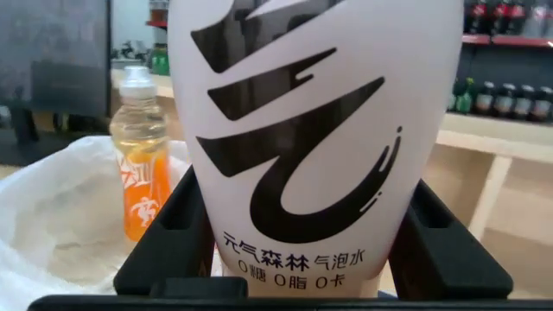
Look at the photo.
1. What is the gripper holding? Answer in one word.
Bottle
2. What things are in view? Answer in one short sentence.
There are several drink bottles, a white plastic bag, a dark screen, shelves and a black gripper.
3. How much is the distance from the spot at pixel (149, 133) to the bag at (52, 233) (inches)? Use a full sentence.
A string stretched from the spot at pixel (149, 133) to the bag at (52, 233) would measure 7.1 in.
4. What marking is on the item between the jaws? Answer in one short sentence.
It has a large black brush-style Chinese character on a white background.
